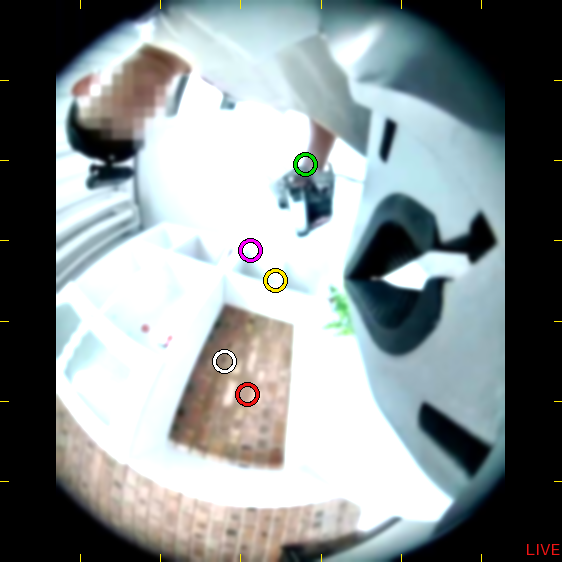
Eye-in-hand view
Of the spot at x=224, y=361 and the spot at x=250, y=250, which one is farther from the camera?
The spot at x=250, y=250
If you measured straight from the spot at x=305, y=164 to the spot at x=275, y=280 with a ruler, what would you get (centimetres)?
71.6 centimetres
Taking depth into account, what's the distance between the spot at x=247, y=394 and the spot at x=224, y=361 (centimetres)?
18.8 centimetres
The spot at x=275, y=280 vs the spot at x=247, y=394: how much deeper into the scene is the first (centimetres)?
43.9 centimetres
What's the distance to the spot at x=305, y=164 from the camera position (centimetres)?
25.6 centimetres
